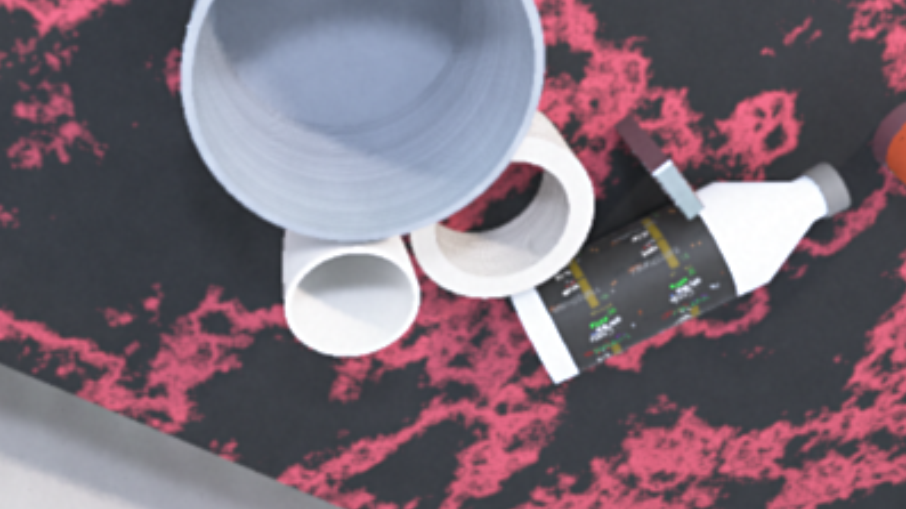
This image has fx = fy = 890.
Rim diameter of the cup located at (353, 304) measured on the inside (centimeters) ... 6.2
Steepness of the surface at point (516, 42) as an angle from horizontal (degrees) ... 86
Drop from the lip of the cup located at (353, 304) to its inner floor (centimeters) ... 9.0
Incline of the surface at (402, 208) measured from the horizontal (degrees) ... 87
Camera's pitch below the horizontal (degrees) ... 53
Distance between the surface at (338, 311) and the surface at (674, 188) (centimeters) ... 19.2
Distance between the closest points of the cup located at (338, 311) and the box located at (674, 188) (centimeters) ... 13.7
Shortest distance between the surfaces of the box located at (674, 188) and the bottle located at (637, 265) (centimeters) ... 1.5
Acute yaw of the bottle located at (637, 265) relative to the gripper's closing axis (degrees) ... 27
